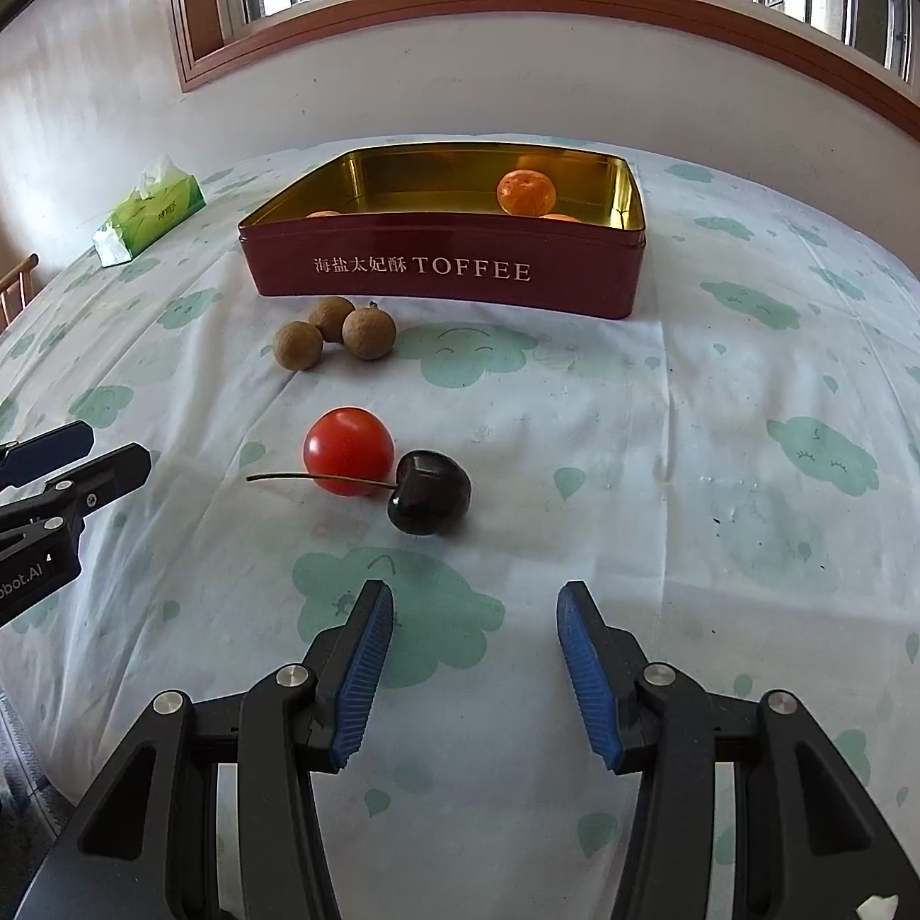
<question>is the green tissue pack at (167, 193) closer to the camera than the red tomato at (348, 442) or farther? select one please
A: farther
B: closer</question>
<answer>A: farther</answer>
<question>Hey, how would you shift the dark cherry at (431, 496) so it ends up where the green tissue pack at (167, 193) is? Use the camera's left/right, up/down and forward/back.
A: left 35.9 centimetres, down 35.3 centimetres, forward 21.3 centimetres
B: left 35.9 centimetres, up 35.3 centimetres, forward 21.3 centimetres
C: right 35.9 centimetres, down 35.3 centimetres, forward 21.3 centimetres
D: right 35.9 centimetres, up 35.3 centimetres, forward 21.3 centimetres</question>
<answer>B: left 35.9 centimetres, up 35.3 centimetres, forward 21.3 centimetres</answer>
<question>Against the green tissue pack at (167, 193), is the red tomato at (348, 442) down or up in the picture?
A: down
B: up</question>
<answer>A: down</answer>
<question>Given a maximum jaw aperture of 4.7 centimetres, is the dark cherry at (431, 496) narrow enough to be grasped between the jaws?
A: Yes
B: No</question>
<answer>A: Yes</answer>
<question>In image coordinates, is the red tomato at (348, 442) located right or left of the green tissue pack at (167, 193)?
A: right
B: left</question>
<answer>A: right</answer>
